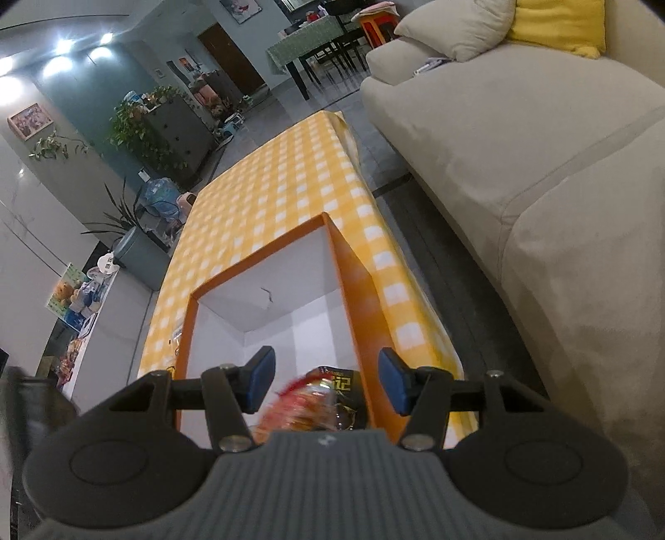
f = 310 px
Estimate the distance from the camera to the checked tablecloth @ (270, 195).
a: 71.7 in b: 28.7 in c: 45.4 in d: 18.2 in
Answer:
b: 28.7 in
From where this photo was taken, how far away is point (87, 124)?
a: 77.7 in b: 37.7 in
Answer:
a: 77.7 in
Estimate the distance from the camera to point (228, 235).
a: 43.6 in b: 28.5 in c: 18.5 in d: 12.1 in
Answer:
b: 28.5 in
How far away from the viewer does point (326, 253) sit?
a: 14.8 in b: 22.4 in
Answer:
a: 14.8 in
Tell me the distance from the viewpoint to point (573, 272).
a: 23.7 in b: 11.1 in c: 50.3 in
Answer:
b: 11.1 in
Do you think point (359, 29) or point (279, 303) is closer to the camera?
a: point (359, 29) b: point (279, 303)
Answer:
b: point (279, 303)
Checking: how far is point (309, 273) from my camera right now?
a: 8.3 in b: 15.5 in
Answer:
b: 15.5 in
